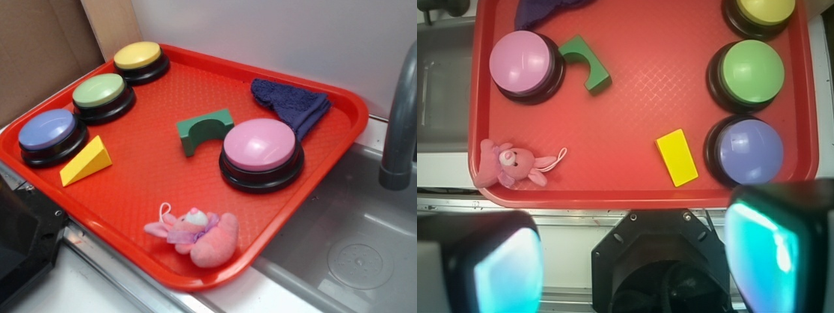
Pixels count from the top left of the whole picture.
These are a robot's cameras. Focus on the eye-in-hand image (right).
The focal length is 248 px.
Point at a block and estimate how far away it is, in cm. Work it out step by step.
Location: (591, 62)
Edge pixels: (568, 41), (603, 88)
Size in the image = √((603 − 568)² + (88 − 41)²) = 59 px
Actual size ≈ 6.6 cm
Distance = focal length × actual size ÷ size in the image = 248 × 6.6 ÷ 59 = 27.7 cm
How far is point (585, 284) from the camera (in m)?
0.280
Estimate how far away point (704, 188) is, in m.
0.292
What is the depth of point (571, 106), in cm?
29.6
